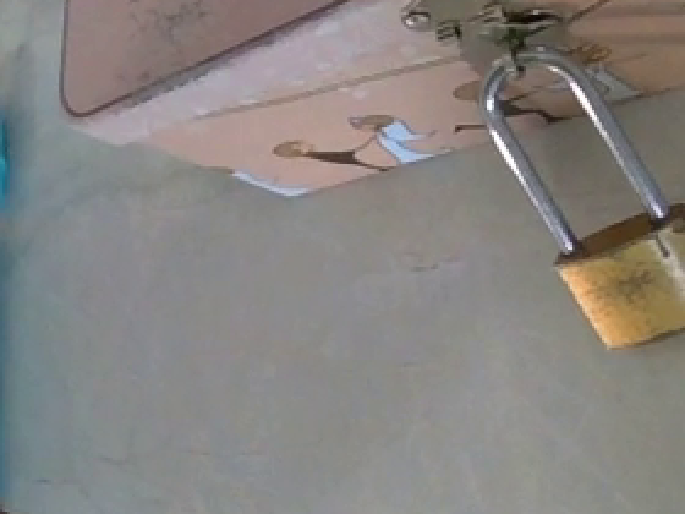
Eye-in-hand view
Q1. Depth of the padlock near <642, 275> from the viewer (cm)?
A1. 21.9 centimetres.

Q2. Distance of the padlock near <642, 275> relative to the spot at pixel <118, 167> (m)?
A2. 0.231 metres.

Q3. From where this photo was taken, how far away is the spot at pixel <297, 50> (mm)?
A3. 215 millimetres.

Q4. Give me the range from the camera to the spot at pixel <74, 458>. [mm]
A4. 368 millimetres.

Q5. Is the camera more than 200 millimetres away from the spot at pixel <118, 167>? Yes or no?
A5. Yes.

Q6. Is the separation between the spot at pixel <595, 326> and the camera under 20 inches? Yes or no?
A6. Yes.

